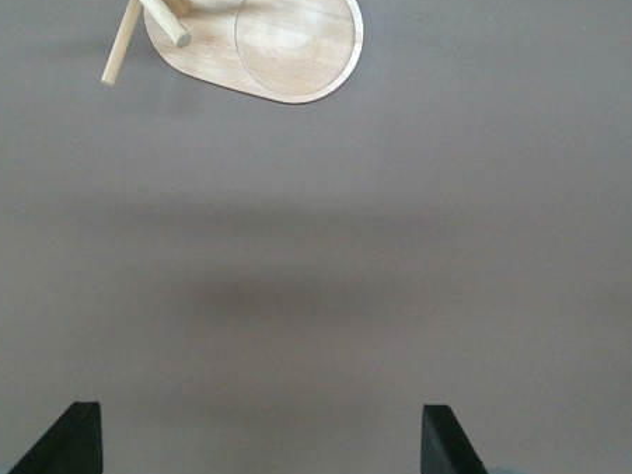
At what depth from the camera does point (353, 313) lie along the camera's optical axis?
0.61 metres

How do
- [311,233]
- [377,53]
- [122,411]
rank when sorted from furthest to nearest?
[122,411]
[311,233]
[377,53]

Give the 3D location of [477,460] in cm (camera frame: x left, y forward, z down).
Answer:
(-3.5, 12.3, 4.9)

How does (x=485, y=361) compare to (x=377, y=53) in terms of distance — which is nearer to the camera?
(x=377, y=53)

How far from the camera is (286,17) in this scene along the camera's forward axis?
1.704 ft

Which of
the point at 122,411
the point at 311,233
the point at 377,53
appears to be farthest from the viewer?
the point at 122,411

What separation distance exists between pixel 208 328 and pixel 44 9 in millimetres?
370

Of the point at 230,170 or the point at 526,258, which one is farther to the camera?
the point at 526,258

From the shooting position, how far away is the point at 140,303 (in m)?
0.59

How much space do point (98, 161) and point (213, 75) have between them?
151 millimetres

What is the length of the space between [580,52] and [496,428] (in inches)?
16.80

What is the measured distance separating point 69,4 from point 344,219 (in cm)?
35.1

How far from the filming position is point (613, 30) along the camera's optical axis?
1.790 ft

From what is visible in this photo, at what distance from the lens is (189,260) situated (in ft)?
1.91

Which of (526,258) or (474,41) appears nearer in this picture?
(474,41)

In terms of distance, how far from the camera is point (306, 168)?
1.855 ft

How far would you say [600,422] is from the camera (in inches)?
25.78

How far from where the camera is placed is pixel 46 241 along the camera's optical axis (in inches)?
22.48

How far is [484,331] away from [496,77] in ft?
0.91

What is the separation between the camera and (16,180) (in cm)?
55.4

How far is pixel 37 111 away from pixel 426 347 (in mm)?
487

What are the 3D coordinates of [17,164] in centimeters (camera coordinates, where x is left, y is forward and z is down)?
(31.1, 55.0, -7.5)

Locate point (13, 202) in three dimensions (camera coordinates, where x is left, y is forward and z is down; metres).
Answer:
(0.320, 0.559, -0.036)
